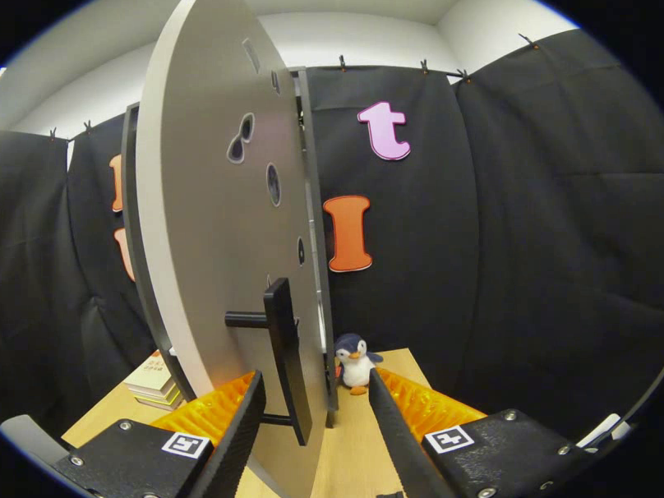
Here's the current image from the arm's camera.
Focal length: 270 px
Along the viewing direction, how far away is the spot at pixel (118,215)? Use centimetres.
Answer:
approx. 89.7 cm
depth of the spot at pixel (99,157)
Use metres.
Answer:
approx. 0.864 m
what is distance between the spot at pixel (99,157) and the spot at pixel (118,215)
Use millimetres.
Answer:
approx. 404 mm
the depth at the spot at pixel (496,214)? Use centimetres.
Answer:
approx. 91.0 cm
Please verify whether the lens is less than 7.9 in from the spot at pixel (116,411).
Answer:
nope
